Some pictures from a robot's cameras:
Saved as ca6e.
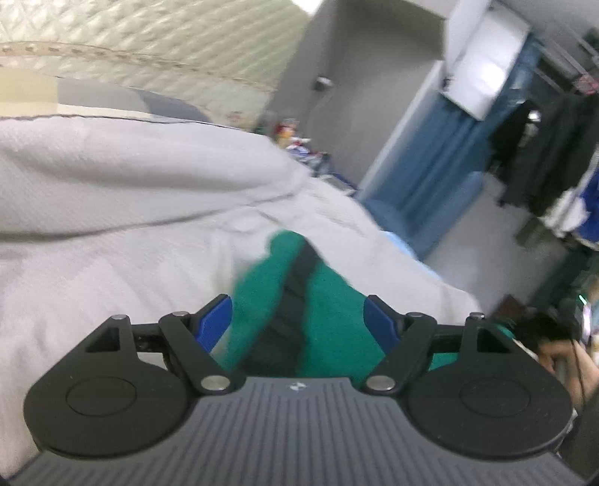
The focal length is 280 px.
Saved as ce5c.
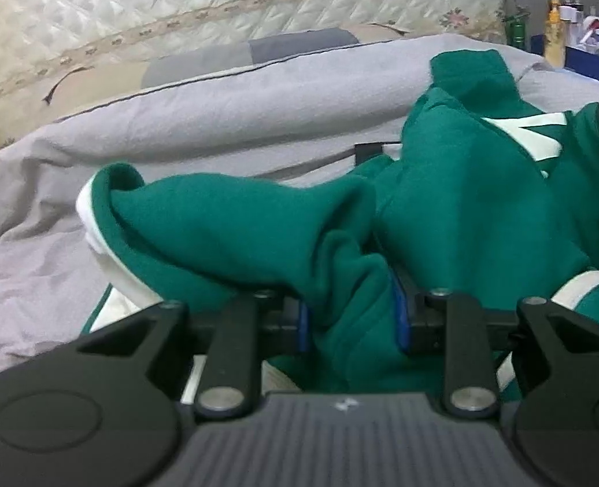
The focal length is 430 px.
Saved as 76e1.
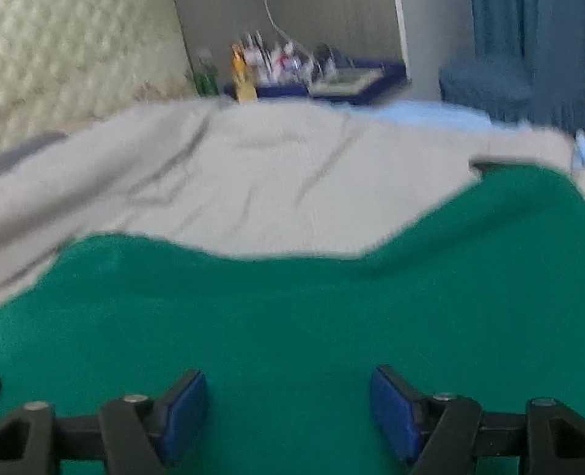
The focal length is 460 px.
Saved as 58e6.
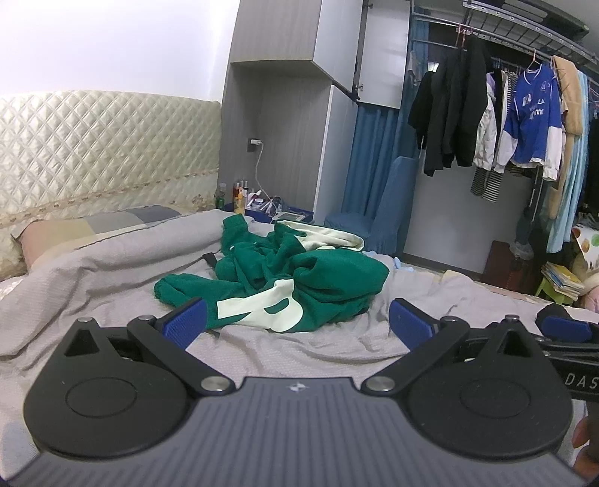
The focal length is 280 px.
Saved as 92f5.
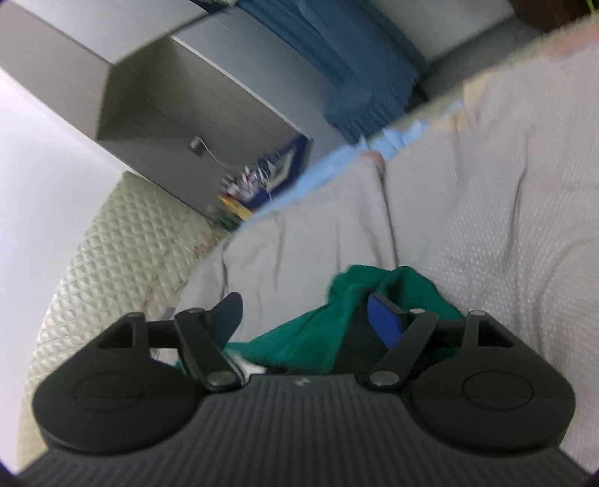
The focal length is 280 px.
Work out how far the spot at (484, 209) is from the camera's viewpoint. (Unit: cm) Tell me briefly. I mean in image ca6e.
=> 194.8 cm or so.
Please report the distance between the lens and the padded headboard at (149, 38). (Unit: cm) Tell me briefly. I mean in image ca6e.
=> About 52.1 cm.
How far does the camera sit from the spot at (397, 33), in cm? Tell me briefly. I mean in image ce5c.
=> It's roughly 75.1 cm from the lens.
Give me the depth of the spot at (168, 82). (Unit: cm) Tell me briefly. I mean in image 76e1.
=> Approximately 118.0 cm.
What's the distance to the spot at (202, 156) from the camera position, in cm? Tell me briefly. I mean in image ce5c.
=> Depth: 48.7 cm.
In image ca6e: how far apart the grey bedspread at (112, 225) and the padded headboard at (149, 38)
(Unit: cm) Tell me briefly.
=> ~58.0 cm
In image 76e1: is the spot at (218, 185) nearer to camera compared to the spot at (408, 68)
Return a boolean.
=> true
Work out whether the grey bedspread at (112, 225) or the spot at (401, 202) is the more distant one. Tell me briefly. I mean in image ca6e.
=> The spot at (401, 202) is the more distant one.
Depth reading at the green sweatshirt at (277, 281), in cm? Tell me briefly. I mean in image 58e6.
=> Estimated at 61.2 cm.
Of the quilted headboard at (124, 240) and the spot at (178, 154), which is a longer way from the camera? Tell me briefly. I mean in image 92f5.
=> The spot at (178, 154), by depth.
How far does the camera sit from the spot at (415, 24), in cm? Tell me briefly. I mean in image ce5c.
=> Roughly 83.6 cm.
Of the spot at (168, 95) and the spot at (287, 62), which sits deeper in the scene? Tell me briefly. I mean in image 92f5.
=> The spot at (287, 62), by depth.
